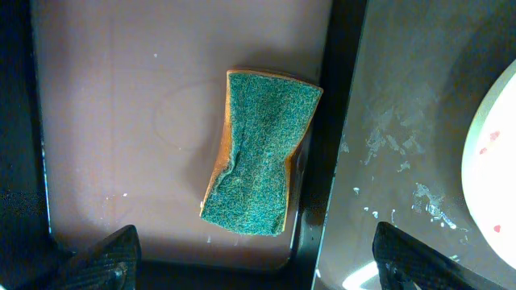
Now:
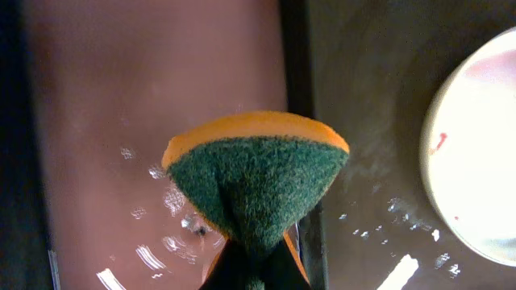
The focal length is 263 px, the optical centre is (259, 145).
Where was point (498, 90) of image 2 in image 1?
out of view
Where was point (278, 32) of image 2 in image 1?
out of view
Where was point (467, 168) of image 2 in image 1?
out of view
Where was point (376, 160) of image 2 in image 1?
[413, 135]
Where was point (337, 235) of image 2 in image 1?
[343, 208]
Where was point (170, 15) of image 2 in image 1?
out of view
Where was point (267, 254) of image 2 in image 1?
on the gripper
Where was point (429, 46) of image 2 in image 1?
out of view
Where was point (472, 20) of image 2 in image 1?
out of view
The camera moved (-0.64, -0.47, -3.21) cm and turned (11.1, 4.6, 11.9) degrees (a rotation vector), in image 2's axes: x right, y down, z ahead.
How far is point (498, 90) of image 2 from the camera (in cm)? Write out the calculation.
In image 1: out of view, so can't triangulate
Depth ≈ 22.1 cm
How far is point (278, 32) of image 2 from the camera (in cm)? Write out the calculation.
In image 1: out of view, so can't triangulate
Depth ≈ 20.6 cm
